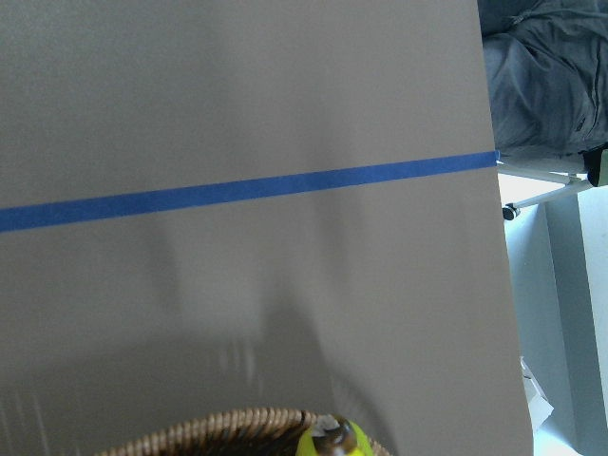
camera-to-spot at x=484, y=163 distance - 12 inches
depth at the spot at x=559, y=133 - 30 inches
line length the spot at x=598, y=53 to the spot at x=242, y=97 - 29 inches
